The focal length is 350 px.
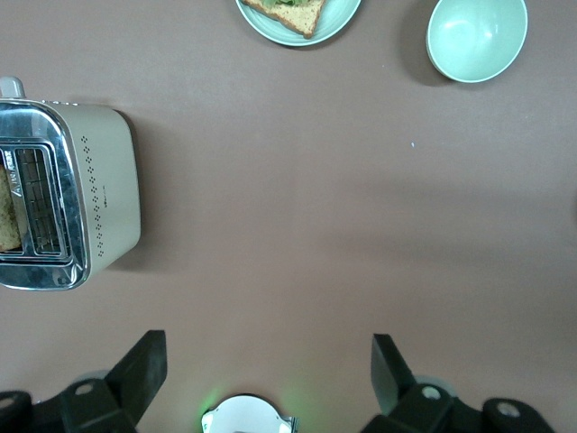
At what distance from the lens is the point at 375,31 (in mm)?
534

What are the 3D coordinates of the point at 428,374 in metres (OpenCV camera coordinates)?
(0.273, 0.307, 0.690)

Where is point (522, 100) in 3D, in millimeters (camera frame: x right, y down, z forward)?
(369, -191, 552)

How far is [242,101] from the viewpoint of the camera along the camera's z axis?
56.8 centimetres

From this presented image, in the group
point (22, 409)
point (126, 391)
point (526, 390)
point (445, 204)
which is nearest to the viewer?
point (22, 409)

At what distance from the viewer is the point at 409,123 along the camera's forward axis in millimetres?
567

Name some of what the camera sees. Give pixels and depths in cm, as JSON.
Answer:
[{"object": "toaster", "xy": [106, 189], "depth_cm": 49.8}]

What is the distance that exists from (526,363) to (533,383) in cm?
5.2

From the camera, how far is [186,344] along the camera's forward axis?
69.1 cm

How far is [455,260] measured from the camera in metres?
0.63

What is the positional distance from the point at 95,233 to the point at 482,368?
0.73m

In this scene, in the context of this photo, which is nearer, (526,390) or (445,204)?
(445,204)

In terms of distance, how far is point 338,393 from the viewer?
0.71m

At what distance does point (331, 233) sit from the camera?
0.62m

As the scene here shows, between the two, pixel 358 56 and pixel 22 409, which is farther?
pixel 358 56

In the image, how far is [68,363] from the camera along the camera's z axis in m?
0.71

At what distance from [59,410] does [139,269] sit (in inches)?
23.47

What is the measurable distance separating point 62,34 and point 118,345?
0.56m
